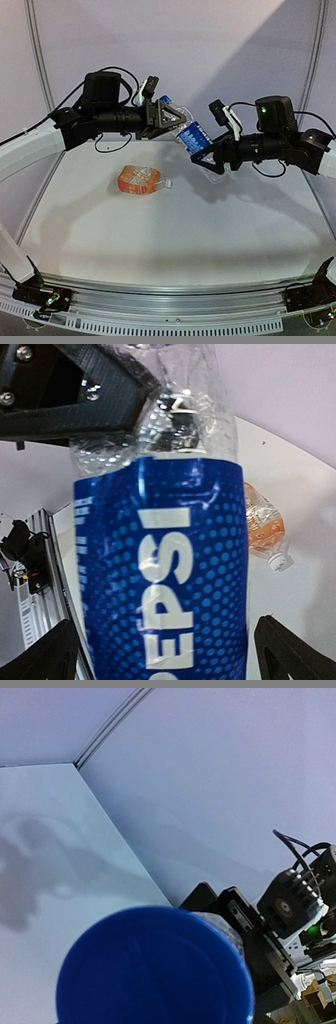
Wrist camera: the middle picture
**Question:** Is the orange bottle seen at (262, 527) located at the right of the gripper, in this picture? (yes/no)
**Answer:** yes

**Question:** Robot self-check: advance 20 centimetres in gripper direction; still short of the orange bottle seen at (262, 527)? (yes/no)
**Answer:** yes

